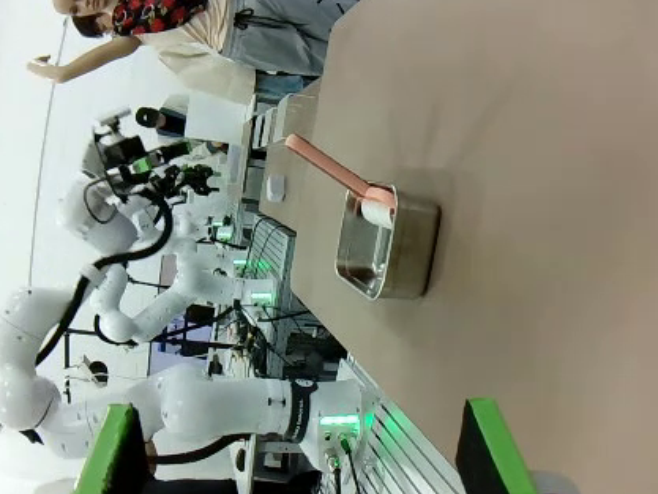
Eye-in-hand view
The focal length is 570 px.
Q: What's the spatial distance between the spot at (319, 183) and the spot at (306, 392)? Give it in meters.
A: Around 0.408 m.
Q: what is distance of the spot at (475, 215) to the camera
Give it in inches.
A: Around 21.1 in.
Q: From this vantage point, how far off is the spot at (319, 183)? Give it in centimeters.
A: About 112.5 cm from the camera.
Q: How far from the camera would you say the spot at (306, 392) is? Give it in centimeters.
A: 108.8 cm.
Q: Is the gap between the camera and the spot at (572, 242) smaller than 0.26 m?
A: no
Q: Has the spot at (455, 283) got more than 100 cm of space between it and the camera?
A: no
